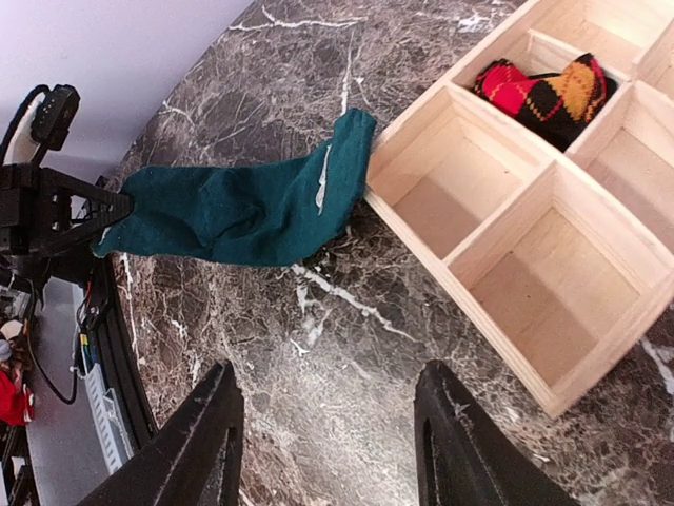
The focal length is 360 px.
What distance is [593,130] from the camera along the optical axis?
0.14 meters

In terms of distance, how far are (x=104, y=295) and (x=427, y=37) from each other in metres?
0.46

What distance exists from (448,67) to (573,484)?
287mm

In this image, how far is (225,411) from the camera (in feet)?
0.22

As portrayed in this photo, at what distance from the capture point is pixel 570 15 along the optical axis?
0.18m

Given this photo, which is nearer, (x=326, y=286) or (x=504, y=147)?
(x=504, y=147)

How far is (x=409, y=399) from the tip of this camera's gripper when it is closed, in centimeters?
13.0

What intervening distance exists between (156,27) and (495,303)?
1.932 feet

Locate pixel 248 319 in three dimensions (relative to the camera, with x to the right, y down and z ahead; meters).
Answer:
(-0.061, 0.051, 0.271)

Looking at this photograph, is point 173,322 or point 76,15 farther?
point 76,15

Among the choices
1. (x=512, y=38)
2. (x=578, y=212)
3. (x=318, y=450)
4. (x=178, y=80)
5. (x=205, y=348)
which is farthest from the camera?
(x=178, y=80)

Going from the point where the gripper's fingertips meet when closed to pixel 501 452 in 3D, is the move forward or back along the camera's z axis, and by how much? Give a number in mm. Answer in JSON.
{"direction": "back", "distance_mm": 35}

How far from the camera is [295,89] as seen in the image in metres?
0.33

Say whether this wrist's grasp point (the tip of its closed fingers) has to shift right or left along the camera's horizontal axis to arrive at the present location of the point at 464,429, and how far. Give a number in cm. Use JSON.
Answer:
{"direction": "right", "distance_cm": 2.2}

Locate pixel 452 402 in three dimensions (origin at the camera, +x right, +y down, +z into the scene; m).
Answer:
(0.023, 0.027, 0.060)

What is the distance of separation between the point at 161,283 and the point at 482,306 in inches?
12.09

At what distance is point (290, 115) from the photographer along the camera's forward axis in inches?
12.69

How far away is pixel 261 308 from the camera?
267mm

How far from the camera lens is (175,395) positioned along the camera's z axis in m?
0.29

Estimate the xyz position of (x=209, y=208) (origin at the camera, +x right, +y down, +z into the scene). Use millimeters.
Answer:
(-95, -37, 280)

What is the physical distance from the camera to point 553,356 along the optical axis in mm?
156

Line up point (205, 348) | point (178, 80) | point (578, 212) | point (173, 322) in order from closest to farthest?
1. point (578, 212)
2. point (205, 348)
3. point (173, 322)
4. point (178, 80)

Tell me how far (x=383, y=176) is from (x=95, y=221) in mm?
216

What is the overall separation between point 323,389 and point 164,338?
0.19 metres

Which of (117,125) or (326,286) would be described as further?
(117,125)

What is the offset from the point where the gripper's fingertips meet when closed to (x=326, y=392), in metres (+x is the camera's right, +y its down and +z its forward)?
(-0.001, 0.058, 0.138)

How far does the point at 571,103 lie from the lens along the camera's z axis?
0.487ft
